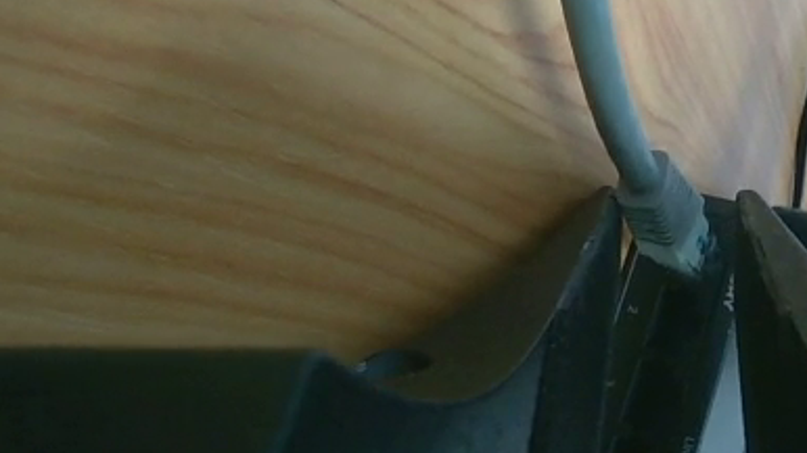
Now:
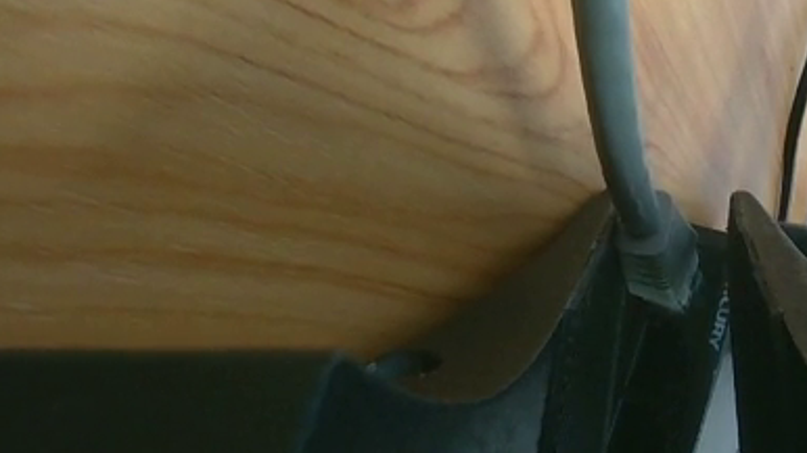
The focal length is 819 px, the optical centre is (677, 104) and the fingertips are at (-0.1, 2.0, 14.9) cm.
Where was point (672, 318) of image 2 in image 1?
[686, 282]
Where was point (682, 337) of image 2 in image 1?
[697, 302]
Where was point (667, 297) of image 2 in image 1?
[674, 255]
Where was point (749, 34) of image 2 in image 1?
[761, 32]
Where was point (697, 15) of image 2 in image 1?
[712, 8]
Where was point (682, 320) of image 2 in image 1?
[696, 285]
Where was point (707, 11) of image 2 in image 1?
[722, 5]
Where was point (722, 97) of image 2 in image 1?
[736, 89]
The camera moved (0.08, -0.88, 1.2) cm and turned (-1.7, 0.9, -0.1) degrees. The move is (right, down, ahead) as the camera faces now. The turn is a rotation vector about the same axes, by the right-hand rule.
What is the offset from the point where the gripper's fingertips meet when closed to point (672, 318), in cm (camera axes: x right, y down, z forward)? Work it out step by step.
Same point in image 1: (686, 282)
Lens distortion: small
Without the rotation = (686, 282) rotated by (1.7, -0.9, 0.1) degrees = (673, 257)
Disparity in y = 257 − 318 = -61 px
Pixels from centre = 257 − 104 = 153 px
Depth = (focal length × move down − pixels from centre × move ahead) / disparity = (819 × (-0.88) − 153 × 1.2) / (-61) = (-720.72 − 183.6) / (-61) = -904.32 / (-61) = 14.8 cm
Right of the camera = (x − centre x) × depth / focal length = (672 − 677) × 14.8 / 819 = -0.1 cm
Down from the camera = (y − centre y) × depth / focal length = (318 − 104) × 14.8 / 819 = 3.9 cm
Offset = (right, down, depth) − fingertips = (-0.1, 3.9, 14.8) − (-0.1, 2.0, 14.9) = (0.0, 1.9, -0.1) cm
Would the fingertips close on that exact spot? maybe
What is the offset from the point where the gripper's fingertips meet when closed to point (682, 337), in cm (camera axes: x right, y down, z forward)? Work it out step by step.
Same point in image 1: (697, 302)
Lens distortion: small
Without the rotation = (697, 302) rotated by (1.7, -0.9, 0.1) degrees = (684, 276)
Disparity in y = 276 − 337 = -61 px
Pixels from centre = 276 − 104 = 172 px
Depth = (focal length × move down − pixels from centre × move ahead) / disparity = (819 × (-0.88) − 172 × 1.2) / (-61) = (-720.72 − 206.4) / (-61) = -927.12 / (-61) = 15.2 cm
Right of the camera = (x − centre x) × depth / focal length = (682 − 677) × 15.2 / 819 = 0.1 cm
Down from the camera = (y − centre y) × depth / focal length = (337 − 104) × 15.2 / 819 = 4.3 cm
Offset = (right, down, depth) − fingertips = (0.1, 4.3, 15.2) − (-0.1, 2.0, 14.9) = (0.2, 2.3, 0.3) cm
Would the fingertips close on that exact spot? maybe
